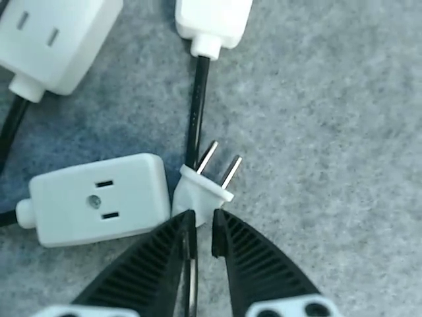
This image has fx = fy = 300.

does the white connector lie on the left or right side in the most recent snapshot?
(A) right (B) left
B

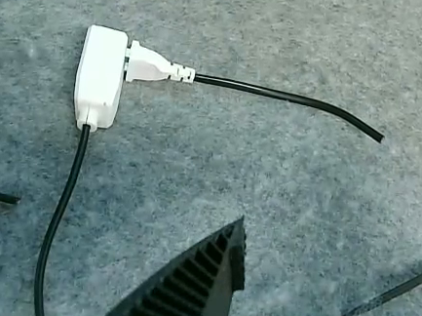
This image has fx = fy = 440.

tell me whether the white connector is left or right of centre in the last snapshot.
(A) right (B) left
B

